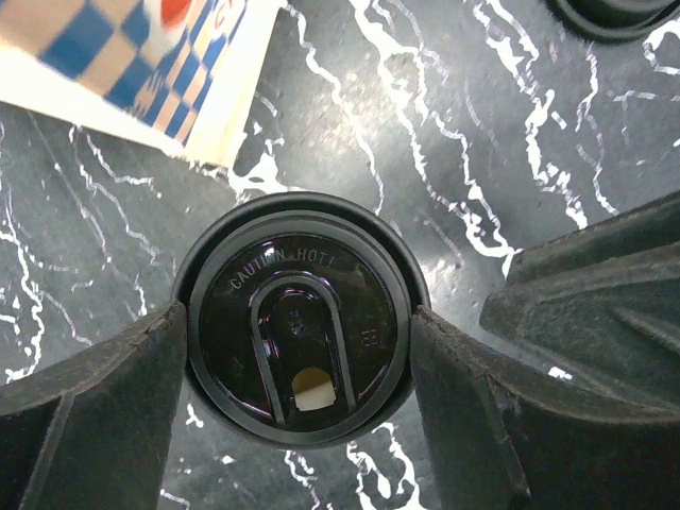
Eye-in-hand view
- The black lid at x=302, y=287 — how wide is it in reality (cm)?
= 7.7
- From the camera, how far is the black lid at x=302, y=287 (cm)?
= 14.2
